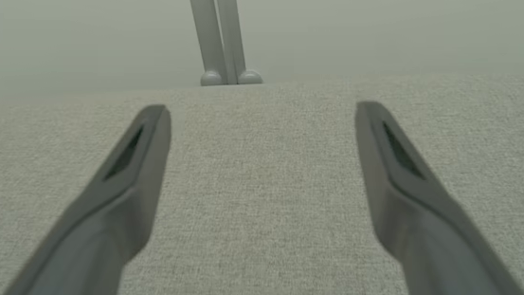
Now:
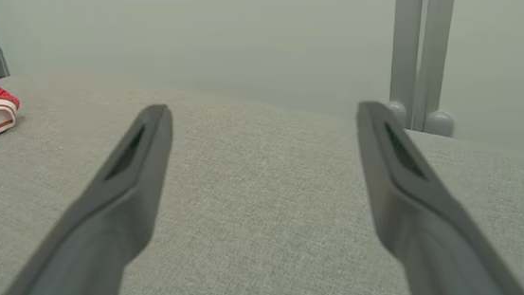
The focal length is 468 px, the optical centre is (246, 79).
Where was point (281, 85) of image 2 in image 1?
[106, 79]
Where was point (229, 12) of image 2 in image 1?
[37, 18]
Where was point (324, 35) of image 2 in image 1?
[132, 23]
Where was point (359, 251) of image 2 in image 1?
hidden
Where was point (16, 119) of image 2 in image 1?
out of view
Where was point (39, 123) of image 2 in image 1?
out of view
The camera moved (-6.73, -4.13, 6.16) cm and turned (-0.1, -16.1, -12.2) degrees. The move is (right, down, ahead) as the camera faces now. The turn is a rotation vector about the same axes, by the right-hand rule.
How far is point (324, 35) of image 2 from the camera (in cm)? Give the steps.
In image 1: (132, 23)
Lens distortion: small
With the camera's turn undone = (132, 23) rotated by (0.1, 16.1, 12.2) degrees = (279, 15)
Disparity in x = 279 - 324 = -45 px
Pixels from centre = 279 - 246 = 33 px
Depth = (focal length · move right - pixels from centre · move ahead) / disparity = (468 · (-6.73) - 33 · 6.16) / (-45) = (-3149.64 - 203.28) / (-45) = -3352.92 / (-45) = 74.5 cm
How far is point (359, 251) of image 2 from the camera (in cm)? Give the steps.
In image 1: hidden, so can't triangulate
Estimated depth ≈ 29.6 cm
